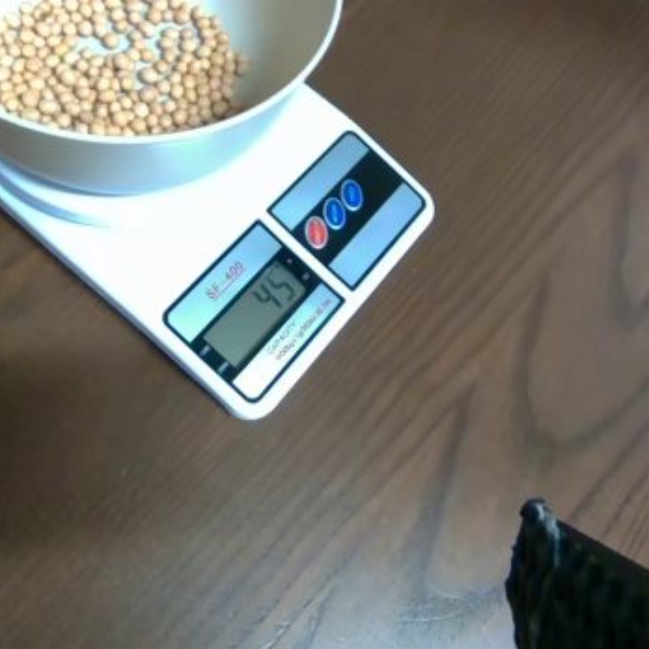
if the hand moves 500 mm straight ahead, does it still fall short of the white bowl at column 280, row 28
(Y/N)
N
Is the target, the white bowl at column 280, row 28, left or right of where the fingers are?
right
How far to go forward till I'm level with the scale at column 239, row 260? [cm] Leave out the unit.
19.0
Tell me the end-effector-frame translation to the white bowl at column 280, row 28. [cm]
right by 2.0 / up by 7.6 / forward by 21.8
